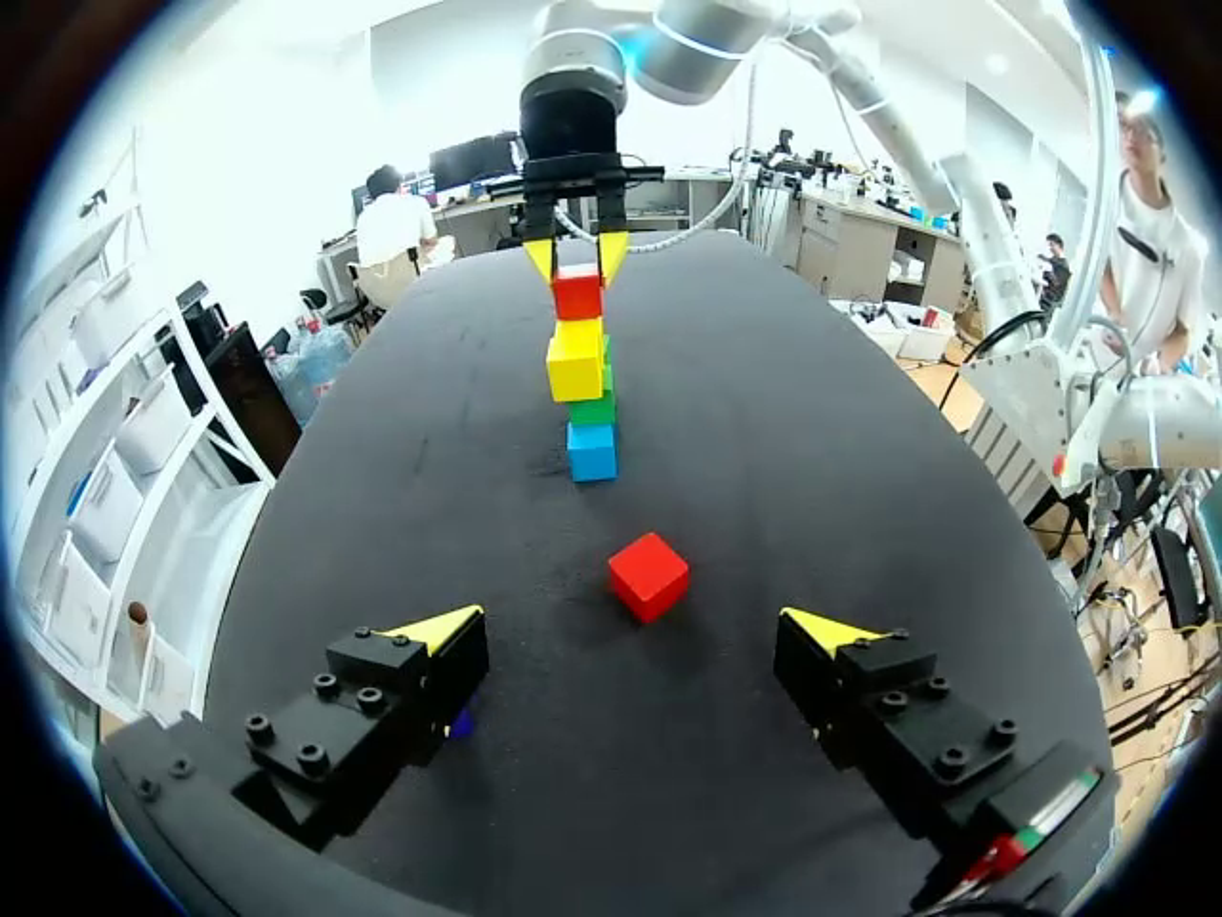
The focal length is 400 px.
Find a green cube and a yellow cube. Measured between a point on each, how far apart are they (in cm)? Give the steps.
Green cube: pixel (596, 411), depth ≈ 26.3 cm
Yellow cube: pixel (575, 352), depth ≈ 22.9 cm
Gap across the image ≈ 3.2 cm
Depth gap = 26.3 - 22.9 = 3.4 cm
Straight-line distance = sqrt(gap across the image^2 + depth gap^2) = sqrt(3.2^2 + 3.4^2) = 4.7 cm
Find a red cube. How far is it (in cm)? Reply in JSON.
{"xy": [575, 285], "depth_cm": 24.1}
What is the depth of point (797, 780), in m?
0.14
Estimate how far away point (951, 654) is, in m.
0.16
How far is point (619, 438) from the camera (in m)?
0.31
